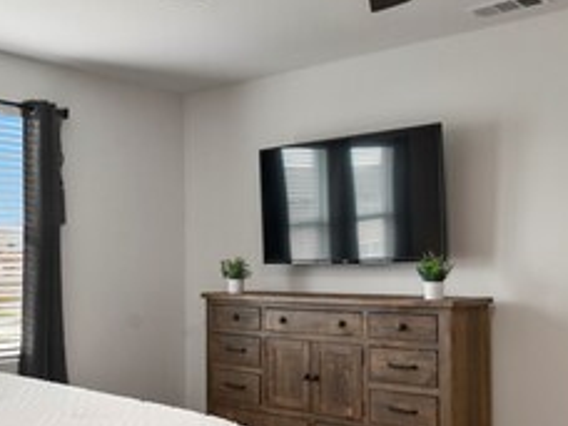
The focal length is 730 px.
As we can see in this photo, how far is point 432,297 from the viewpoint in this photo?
12.1 feet

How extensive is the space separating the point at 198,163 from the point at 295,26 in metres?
1.59

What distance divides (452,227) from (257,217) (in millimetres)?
1330

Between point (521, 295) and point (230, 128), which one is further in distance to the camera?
point (230, 128)

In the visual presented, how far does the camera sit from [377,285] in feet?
14.0

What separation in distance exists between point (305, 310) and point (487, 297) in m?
0.95

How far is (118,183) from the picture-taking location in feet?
15.7

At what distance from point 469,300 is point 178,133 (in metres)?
2.51

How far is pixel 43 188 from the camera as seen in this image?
4.24 meters

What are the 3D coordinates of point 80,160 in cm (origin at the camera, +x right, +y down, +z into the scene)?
(-128, -31, 457)

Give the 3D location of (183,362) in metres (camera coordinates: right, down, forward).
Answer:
(-0.73, 1.08, 5.09)

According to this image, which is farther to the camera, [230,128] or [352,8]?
[230,128]

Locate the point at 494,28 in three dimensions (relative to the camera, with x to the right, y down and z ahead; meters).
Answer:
(1.06, -0.91, 3.94)

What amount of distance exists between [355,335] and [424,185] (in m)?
0.87

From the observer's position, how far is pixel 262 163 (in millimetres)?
4600

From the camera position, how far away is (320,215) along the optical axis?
434cm

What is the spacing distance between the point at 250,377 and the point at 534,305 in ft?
5.28

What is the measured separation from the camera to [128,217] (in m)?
4.82

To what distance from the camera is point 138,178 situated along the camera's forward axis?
16.1 feet

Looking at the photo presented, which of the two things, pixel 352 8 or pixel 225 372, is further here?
pixel 225 372

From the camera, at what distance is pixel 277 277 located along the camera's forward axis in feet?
15.4
